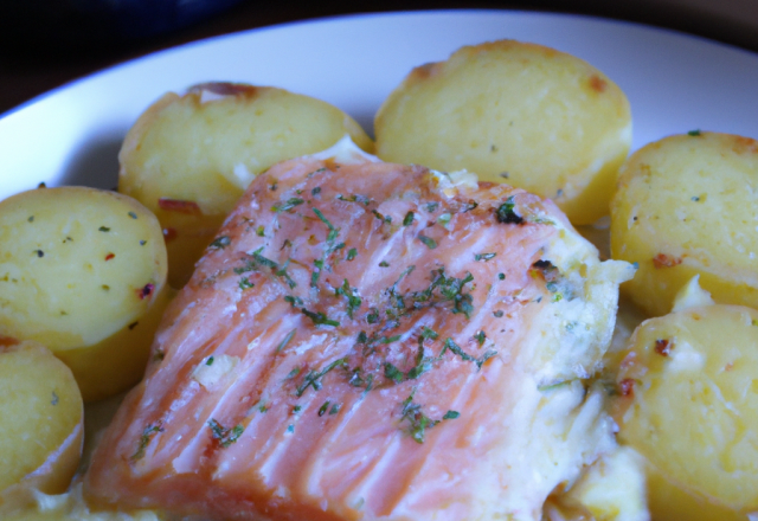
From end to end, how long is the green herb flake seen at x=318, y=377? ~0.011 m
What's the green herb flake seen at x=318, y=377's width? ~0.003 m
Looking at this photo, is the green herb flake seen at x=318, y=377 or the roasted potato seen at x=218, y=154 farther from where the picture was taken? The roasted potato
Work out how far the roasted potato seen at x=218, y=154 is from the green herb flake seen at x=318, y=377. ~0.071 m
